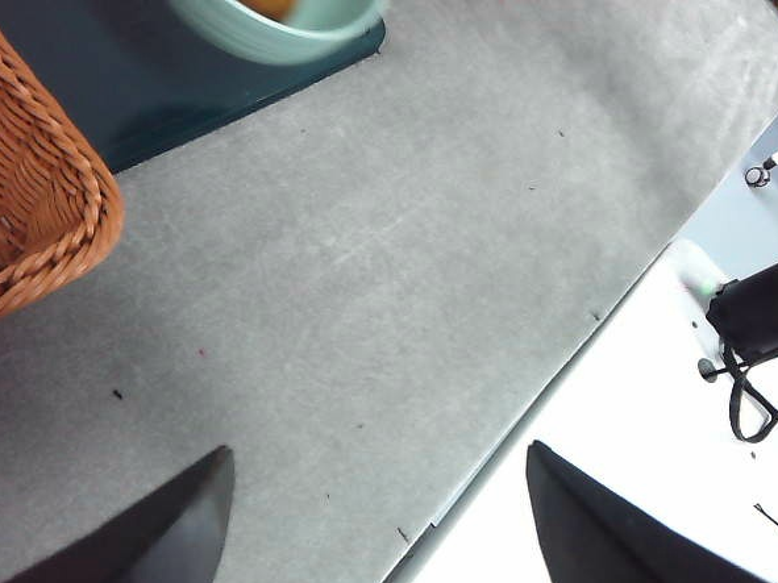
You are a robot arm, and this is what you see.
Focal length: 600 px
Left/right direction to push the bowl at pixel (317, 26) to the wicker basket at pixel (37, 209): left.
The way the bowl at pixel (317, 26) must go, vertically in the frame, to land at the wicker basket at pixel (37, 209) is down.
